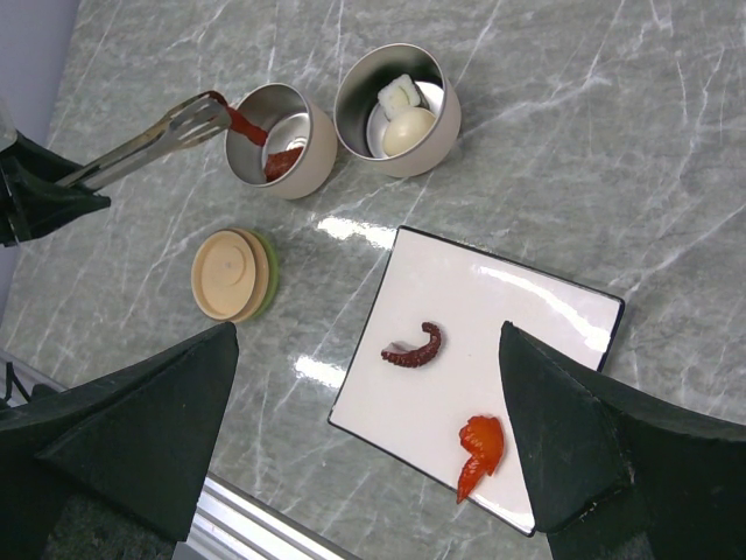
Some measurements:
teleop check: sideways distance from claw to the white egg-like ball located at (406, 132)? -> right by 26 millimeters
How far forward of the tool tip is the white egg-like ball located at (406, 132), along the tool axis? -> 311 millimeters
